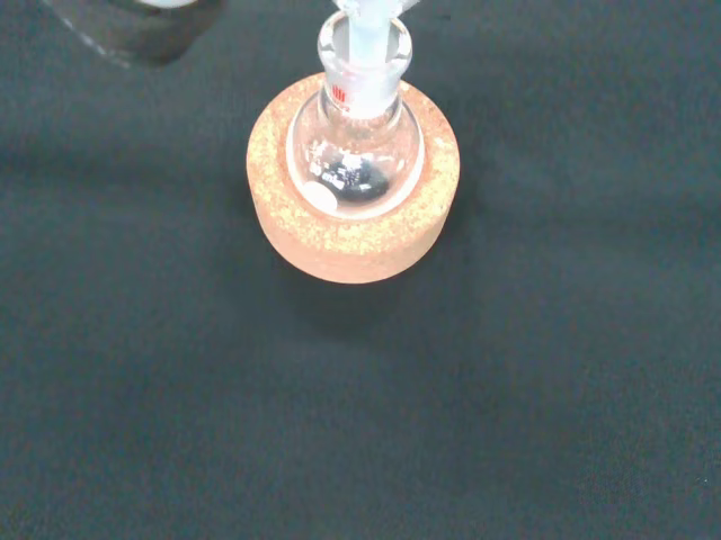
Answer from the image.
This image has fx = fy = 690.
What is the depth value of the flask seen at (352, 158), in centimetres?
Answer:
23.3
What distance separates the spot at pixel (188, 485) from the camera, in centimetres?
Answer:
23.7
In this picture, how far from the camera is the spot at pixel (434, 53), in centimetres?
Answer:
30.5
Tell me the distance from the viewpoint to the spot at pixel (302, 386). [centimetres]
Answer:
25.0
